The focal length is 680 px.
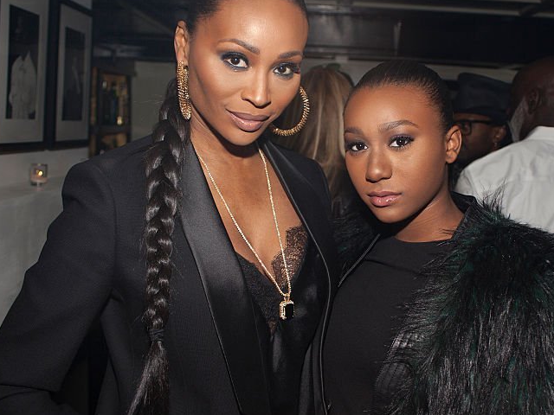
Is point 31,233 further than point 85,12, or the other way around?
point 85,12

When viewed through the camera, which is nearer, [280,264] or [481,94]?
[280,264]

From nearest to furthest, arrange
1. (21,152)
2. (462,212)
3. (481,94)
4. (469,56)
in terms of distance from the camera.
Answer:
(462,212), (21,152), (481,94), (469,56)

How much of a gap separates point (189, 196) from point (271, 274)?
0.23m

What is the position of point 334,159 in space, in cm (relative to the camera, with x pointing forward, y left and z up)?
(237, -20, 17)

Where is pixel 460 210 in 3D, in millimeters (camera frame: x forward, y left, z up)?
(1541, -416, -7)

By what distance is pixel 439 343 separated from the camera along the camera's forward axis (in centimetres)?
123

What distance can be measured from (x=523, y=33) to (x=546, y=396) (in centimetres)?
451

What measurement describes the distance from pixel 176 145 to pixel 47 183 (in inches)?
74.9

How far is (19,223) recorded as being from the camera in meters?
2.46

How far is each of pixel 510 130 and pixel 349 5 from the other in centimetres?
223

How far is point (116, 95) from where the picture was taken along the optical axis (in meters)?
5.08

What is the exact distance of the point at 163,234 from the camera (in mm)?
1181

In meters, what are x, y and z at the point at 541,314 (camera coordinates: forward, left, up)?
(1.19, -0.47, -0.19)

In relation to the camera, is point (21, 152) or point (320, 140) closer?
point (320, 140)

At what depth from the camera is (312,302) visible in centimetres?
138

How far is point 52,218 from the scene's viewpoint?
278 centimetres

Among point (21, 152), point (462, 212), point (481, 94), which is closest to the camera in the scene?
point (462, 212)

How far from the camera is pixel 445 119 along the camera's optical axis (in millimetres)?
1499

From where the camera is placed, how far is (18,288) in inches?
95.6

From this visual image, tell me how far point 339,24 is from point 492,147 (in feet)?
6.59

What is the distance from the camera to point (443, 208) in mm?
1502

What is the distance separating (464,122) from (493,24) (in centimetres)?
190
